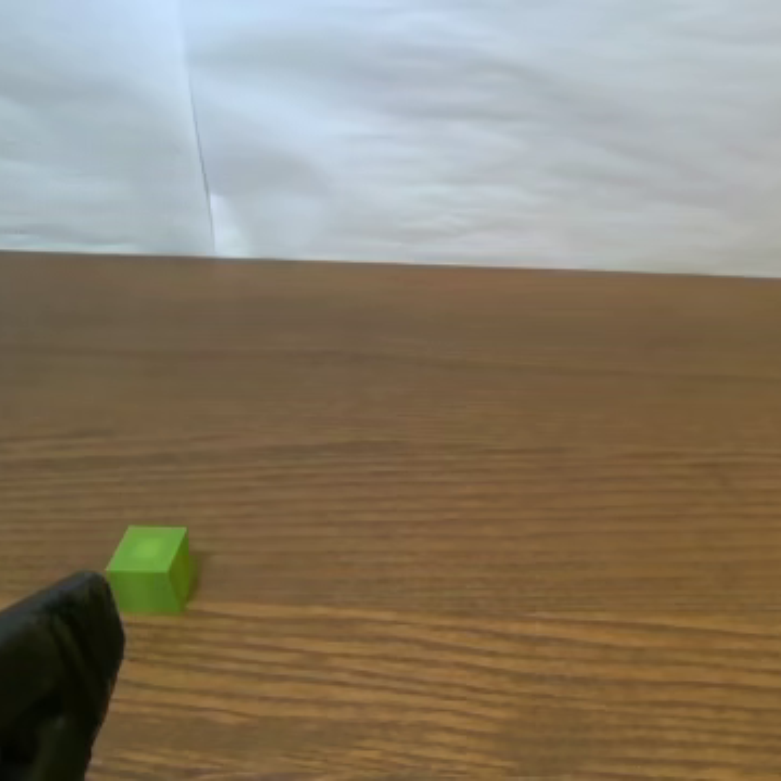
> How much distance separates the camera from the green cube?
11.7 in
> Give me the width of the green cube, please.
1.3 in
